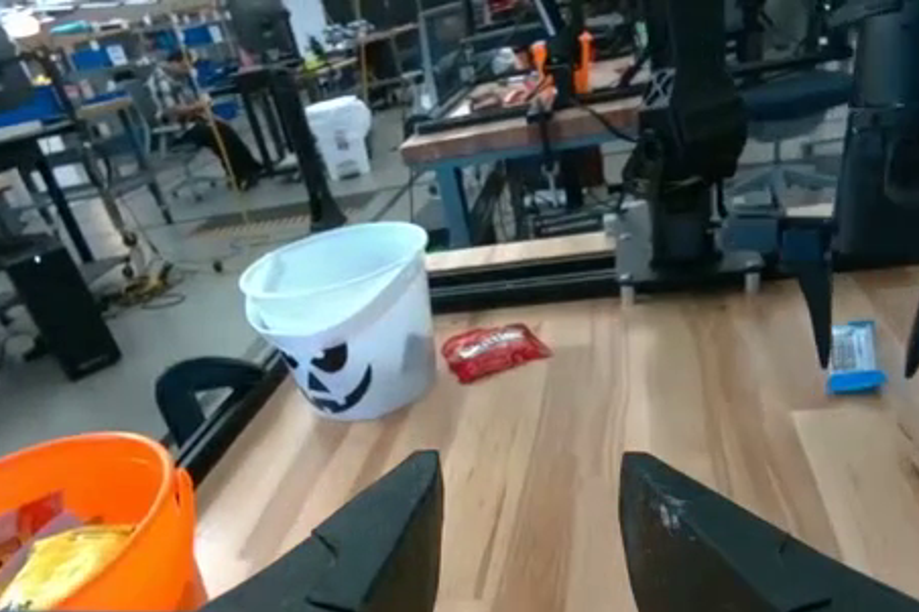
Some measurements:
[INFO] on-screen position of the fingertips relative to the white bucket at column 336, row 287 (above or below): Below.
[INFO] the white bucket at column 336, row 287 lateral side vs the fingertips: Left.
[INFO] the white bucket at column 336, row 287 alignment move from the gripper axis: Left by 108 mm / down by 44 mm.
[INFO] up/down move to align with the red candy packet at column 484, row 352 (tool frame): Down by 119 mm.
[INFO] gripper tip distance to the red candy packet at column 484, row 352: 446 mm.
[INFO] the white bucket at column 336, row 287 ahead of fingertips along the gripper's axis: 345 mm.
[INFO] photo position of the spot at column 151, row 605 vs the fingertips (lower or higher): Lower.
